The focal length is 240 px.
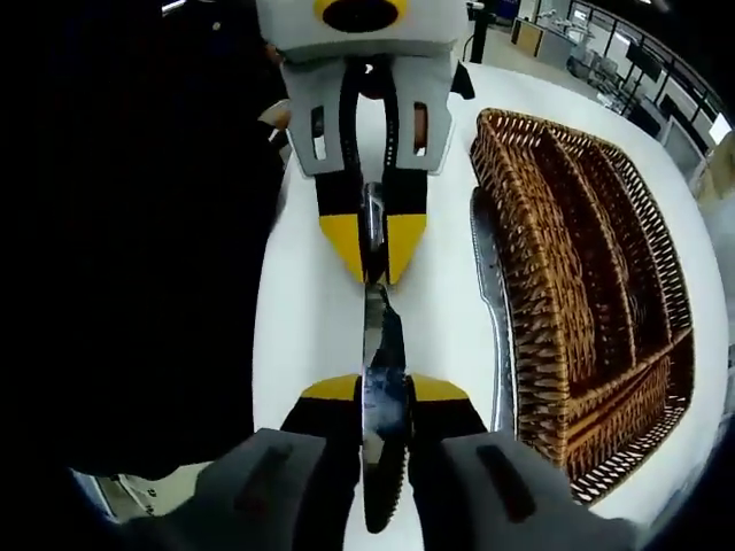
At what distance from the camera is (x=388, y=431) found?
0.078 m

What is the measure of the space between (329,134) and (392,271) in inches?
3.24

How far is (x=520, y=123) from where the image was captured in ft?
0.625

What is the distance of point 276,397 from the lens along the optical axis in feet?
0.487

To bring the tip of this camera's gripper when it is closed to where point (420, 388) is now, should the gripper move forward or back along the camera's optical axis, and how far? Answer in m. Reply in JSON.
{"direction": "back", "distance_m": 0.035}

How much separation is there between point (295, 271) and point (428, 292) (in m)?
0.105

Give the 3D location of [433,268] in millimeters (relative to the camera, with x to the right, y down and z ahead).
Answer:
(40, -1, 180)

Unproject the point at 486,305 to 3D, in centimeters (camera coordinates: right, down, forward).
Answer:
(7.8, 2.7, 16.6)

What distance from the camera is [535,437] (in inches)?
4.03

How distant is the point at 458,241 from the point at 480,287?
4.1cm

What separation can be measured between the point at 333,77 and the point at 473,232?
0.154m

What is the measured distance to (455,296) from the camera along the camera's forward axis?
170 millimetres

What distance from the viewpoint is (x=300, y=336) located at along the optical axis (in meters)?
0.166

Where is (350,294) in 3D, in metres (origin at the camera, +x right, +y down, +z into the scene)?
(-0.021, 0.019, 0.176)

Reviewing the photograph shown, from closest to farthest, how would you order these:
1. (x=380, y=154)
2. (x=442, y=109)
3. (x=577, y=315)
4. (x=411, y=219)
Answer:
(x=442, y=109) → (x=411, y=219) → (x=577, y=315) → (x=380, y=154)

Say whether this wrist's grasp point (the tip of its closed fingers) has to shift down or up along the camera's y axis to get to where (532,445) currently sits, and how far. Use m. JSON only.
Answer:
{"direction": "down", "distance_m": 0.060}

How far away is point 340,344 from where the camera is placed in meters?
0.162

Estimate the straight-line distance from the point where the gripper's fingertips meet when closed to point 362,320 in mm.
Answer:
50

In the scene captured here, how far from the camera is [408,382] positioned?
103mm

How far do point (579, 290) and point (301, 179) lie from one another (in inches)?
11.07

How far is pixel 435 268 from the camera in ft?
0.589

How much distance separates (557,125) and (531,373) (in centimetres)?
25.7

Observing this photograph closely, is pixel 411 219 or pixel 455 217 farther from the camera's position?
pixel 455 217

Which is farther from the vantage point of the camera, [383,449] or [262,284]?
[262,284]

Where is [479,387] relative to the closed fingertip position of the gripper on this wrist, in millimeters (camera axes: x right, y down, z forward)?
(57, 27, 16)

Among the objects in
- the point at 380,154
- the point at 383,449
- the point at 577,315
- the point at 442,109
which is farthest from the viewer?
the point at 380,154

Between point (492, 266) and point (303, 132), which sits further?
point (492, 266)
